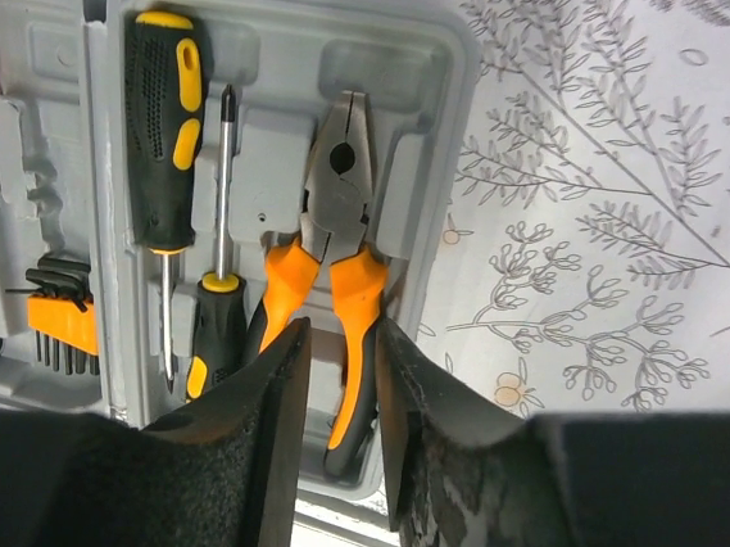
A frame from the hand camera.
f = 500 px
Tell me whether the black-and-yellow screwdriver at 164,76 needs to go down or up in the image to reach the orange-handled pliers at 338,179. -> down
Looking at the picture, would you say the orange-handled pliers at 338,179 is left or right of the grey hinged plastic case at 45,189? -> right
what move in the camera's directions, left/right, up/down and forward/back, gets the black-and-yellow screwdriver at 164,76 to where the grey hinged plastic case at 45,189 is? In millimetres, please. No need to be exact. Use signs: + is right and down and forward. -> -66, 30, 44
